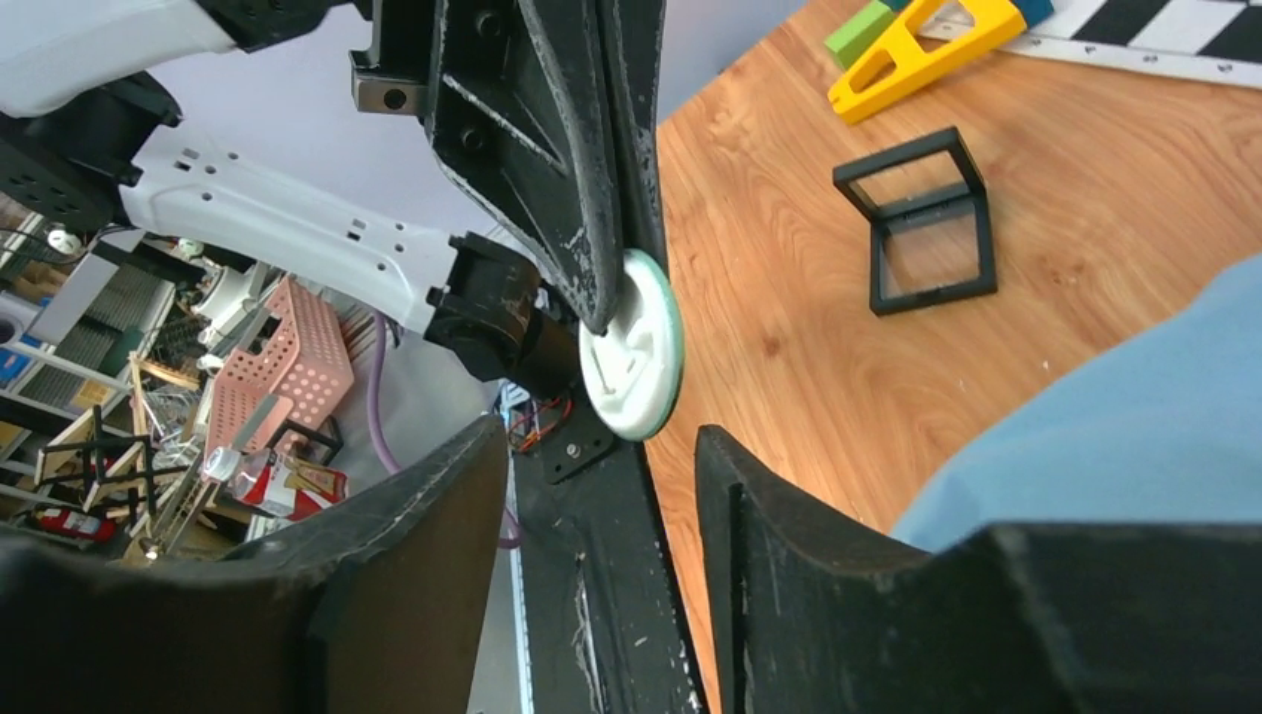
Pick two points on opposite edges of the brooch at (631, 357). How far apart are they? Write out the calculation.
Physical size: about 4.2 cm
Edges: (631, 249), (631, 441)
Apparent size = 441 - 249 = 192 px
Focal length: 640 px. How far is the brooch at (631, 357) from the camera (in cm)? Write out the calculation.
Distance from the camera = focal length * physical size / apparent size = 640 * 4.2 / 192 = 14.0 cm
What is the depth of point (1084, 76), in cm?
38.4
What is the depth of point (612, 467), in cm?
47.2
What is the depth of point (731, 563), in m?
0.090
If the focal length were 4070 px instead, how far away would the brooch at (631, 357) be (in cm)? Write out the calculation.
Distance from the camera = focal length * physical size / apparent size = 4070 * 4.2 / 192 = 89.0 cm
